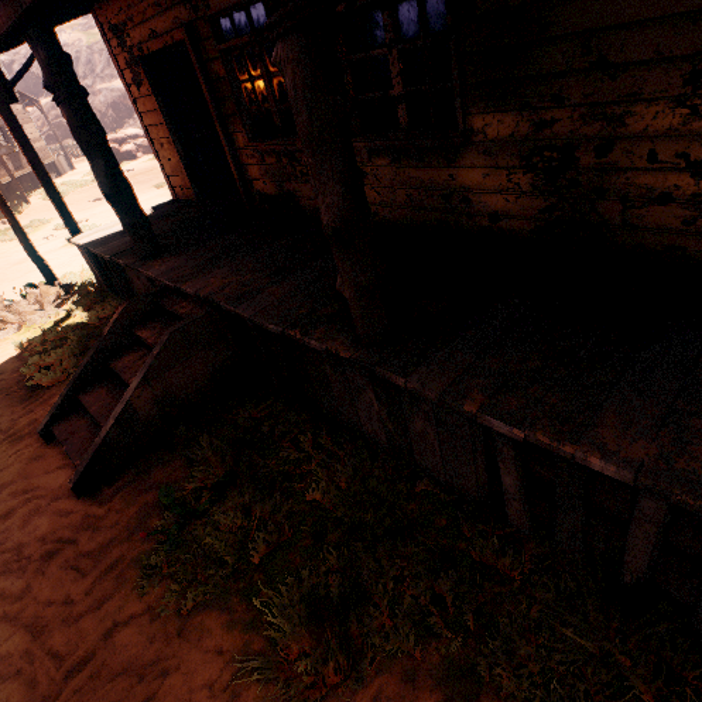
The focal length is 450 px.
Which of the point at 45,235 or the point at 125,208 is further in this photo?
the point at 45,235

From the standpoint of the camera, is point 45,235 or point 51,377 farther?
point 45,235

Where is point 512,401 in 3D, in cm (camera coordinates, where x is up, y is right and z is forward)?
(-25, 84, 231)

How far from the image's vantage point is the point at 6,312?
282 inches

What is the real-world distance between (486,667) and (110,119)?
38.4m

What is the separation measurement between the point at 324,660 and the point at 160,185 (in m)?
16.5

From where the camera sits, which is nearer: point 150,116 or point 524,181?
point 524,181

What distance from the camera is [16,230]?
8279mm

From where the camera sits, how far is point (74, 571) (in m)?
3.47

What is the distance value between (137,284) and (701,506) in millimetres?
6516

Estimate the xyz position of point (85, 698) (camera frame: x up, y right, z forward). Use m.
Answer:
(-1.91, -1.45, 2.73)

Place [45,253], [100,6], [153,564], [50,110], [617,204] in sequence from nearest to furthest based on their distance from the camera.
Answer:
[617,204]
[153,564]
[100,6]
[45,253]
[50,110]

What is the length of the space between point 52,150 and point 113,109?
531 centimetres

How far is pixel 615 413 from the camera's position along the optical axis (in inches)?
81.9

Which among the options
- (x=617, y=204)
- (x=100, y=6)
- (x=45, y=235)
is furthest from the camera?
(x=45, y=235)

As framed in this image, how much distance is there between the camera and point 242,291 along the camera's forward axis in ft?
14.0

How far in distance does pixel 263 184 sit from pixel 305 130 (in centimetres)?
433

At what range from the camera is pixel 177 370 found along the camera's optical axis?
4262 mm

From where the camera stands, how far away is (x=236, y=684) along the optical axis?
2.57m

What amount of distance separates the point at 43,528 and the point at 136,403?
1140 mm

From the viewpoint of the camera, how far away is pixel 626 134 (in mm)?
2784

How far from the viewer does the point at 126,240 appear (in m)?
6.84

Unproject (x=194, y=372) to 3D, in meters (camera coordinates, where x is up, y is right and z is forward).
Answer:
(-0.17, -1.45, 4.38)
